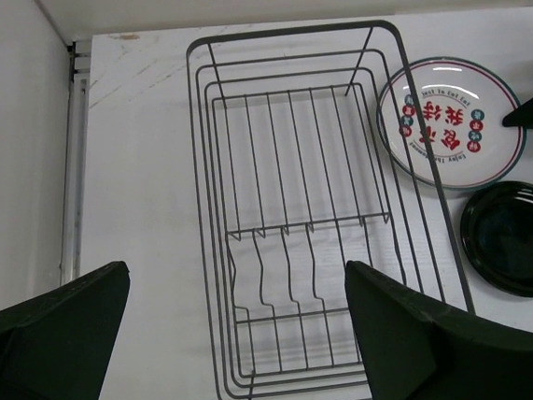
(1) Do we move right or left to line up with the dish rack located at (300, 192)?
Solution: The answer is right.
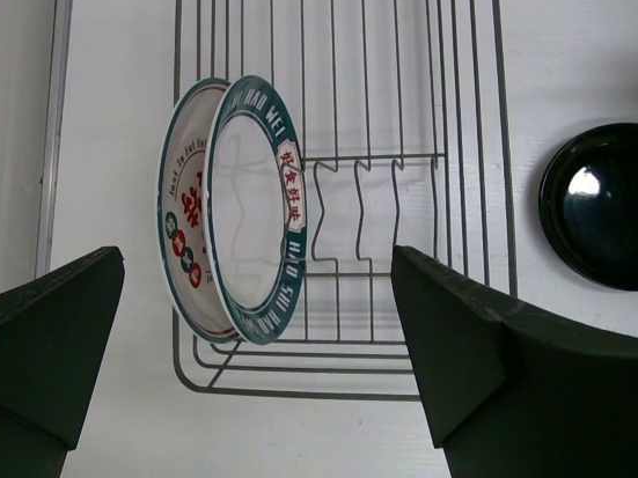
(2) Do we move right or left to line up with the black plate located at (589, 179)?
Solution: The answer is right.
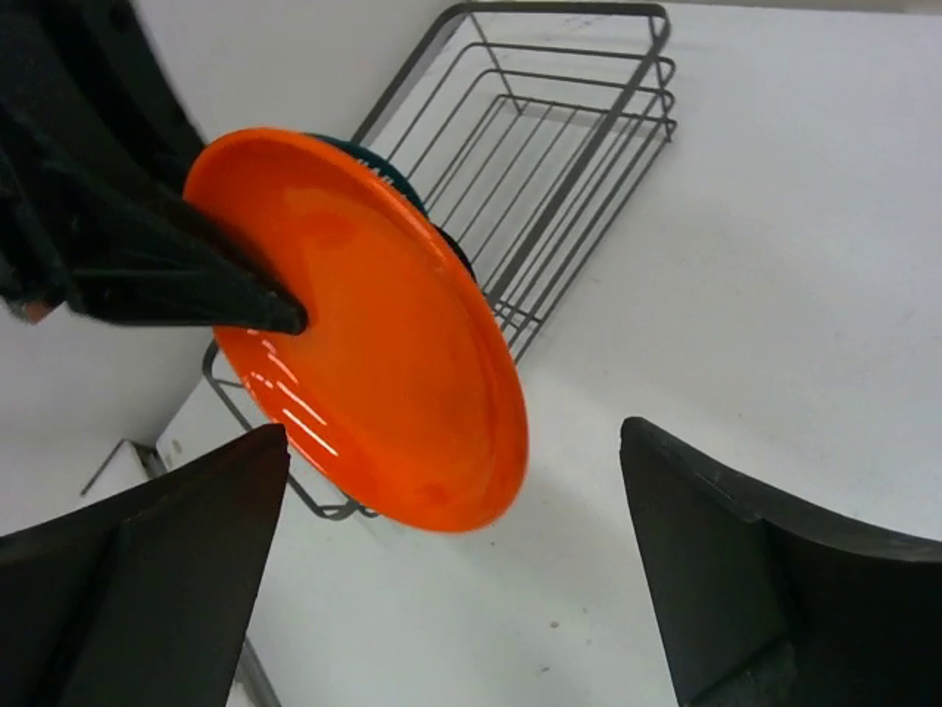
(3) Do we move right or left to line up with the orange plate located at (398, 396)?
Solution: The answer is left.
